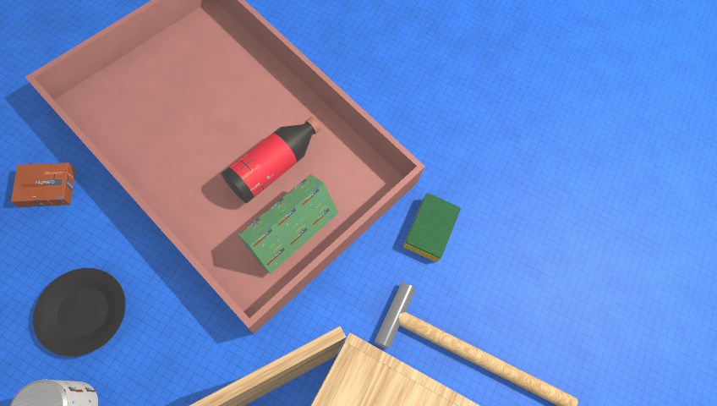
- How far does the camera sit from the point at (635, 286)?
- The distance between the camera and the point at (635, 286) comes out to 904 mm.
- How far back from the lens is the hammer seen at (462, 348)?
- Seen from the camera, the hammer seen at (462, 348) lies at a depth of 814 mm.
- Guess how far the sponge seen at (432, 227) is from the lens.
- Relative to the camera, the sponge seen at (432, 227) sits at a depth of 878 mm.
